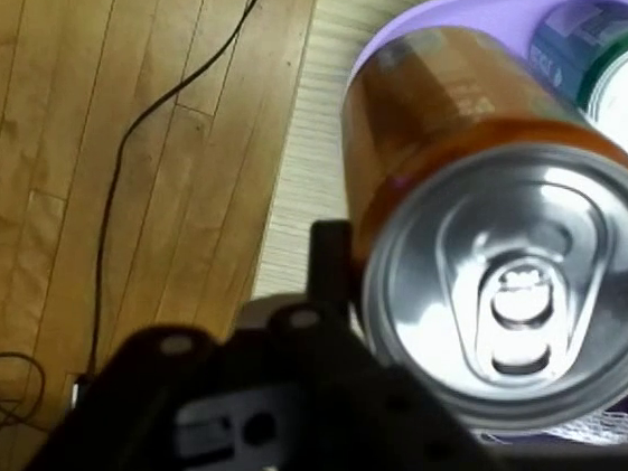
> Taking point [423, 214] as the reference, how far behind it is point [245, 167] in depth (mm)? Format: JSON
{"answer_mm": 1082}
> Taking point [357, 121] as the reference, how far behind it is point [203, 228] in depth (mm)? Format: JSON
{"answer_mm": 1083}
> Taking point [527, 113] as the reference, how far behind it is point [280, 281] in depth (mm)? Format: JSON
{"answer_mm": 292}
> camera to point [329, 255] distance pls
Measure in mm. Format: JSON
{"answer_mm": 147}
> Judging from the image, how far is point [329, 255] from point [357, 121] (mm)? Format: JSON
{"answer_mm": 46}
